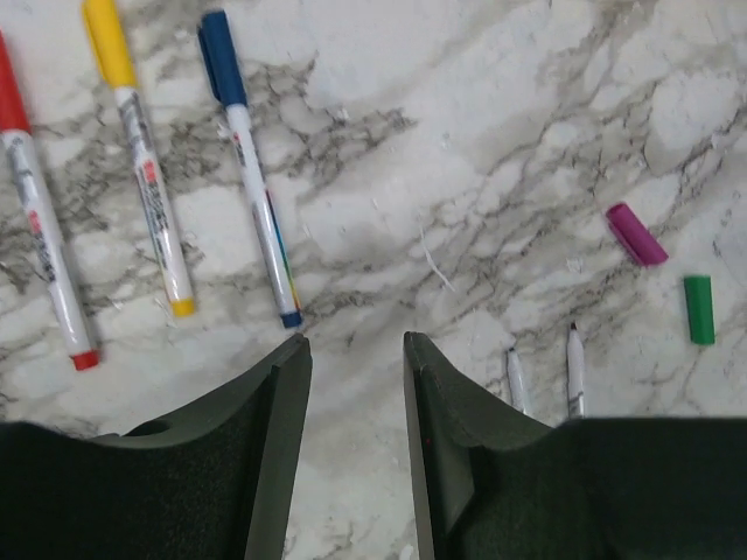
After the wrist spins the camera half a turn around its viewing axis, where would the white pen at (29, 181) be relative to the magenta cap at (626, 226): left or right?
right
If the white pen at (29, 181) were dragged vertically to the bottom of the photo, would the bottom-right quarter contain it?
no
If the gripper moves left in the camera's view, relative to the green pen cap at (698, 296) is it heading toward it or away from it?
away from it
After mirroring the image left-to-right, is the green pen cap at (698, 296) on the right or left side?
left
